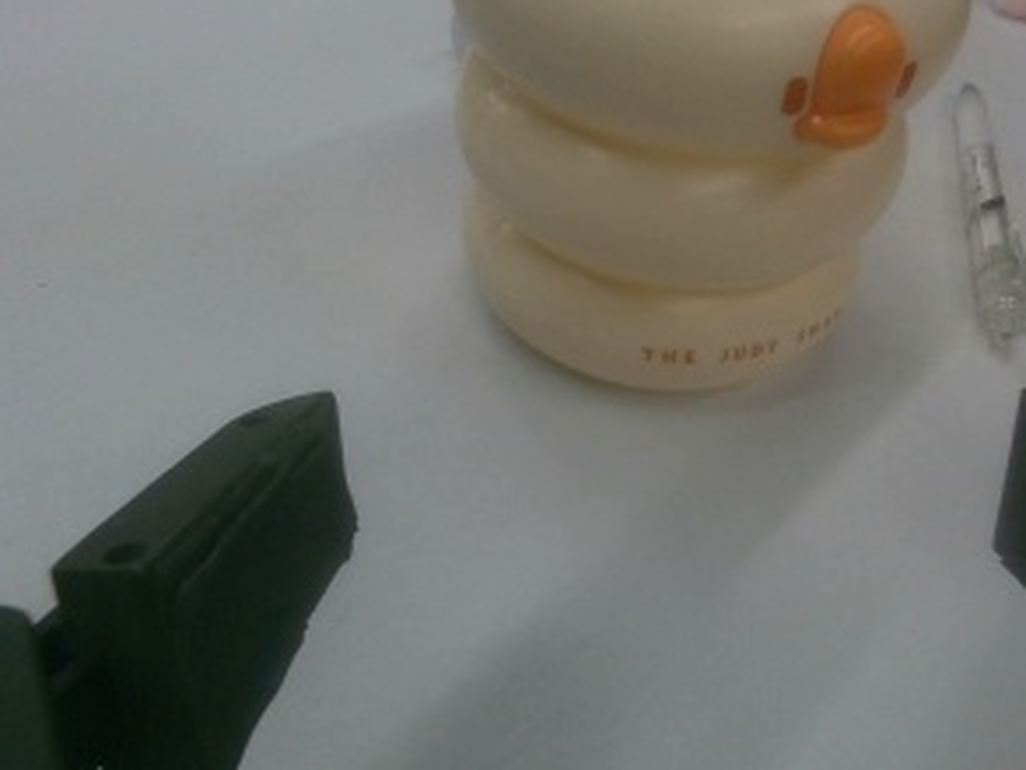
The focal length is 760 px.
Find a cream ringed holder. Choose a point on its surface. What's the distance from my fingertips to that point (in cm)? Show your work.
Where the fingertips would meet: pixel (664, 429), depth ≈ 11.4 cm
Cream ringed holder: pixel (698, 169), depth ≈ 14.1 cm
Forward = object depth - fingertip depth = 14.1 - 11.4 = 2.7 cm
Right of the fingertips ≈ 0.9 cm
Down from the fingertips ≈ -4.6 cm
Total distance = sqrt(forward^2 + right^2 + down^2) = sqrt(2.7^2 + 0.9^2 + (-4.6)^2) = 5.4 cm
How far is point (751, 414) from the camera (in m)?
0.190
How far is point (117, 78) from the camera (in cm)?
26.4
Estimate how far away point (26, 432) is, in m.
0.169
